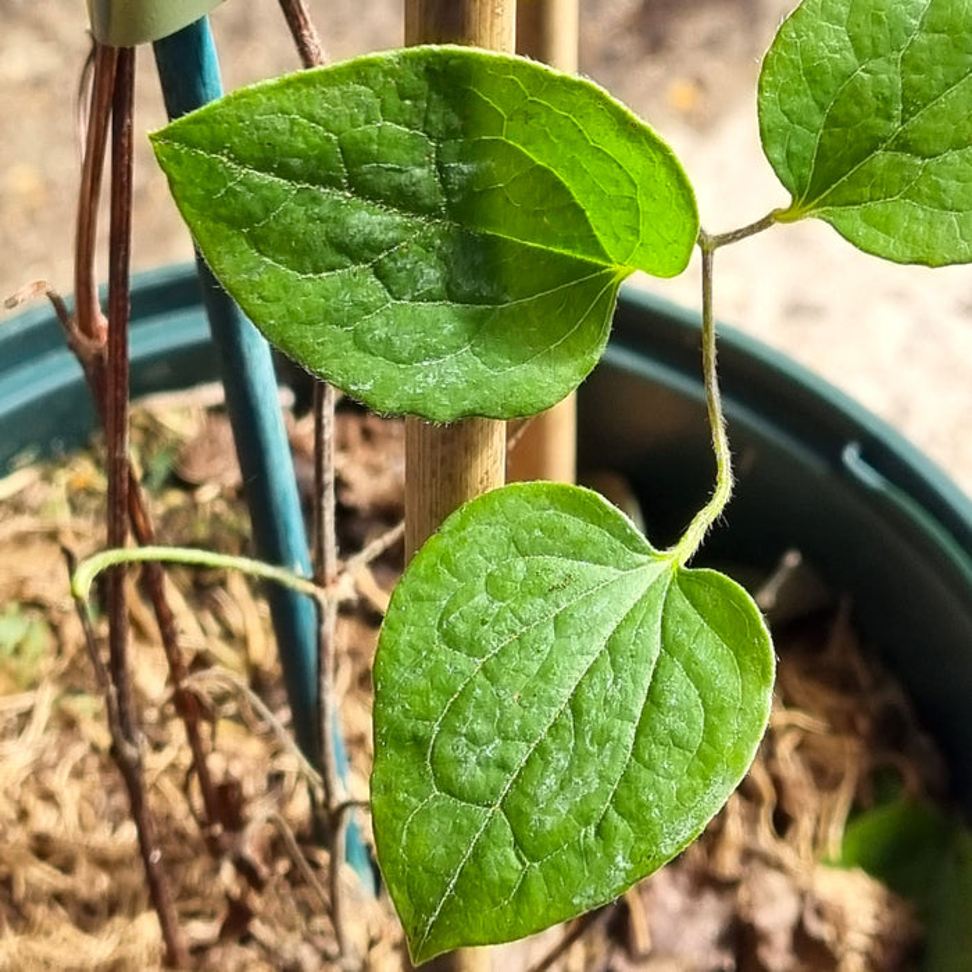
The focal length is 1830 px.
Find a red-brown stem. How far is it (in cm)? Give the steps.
Location: (322, 563)
Endpoints: (302, 0), (350, 965)
Size in the image = √((350 - 302)² + (965 - 0)²) = 966 px
True size ≈ 16.5 cm
Distance from the camera = focal length × true size / size in the image = 1830 × 16.5 / 966 = 31.3 cm
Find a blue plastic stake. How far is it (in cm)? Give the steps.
Location: (258, 433)
Endpoints: (182, 31), (370, 885)
Size in the image = √((370 - 182)² + (885 - 31)²) = 874 px
True size ≈ 14.9 cm
Distance from the camera = focal length × true size / size in the image = 1830 × 14.9 / 874 = 31.2 cm
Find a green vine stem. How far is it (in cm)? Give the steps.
Location: (713, 393)
Endpoints: (682, 565), (729, 232)
Size in the image = √((729 - 682)² + (565 - 232)²) = 336 px
True size ≈ 4.0 cm
Distance from the camera = focal length × true size / size in the image = 1830 × 4.0 / 336 = 21.8 cm
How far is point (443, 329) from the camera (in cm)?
21.3
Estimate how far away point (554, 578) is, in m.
0.217
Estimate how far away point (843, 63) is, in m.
0.213
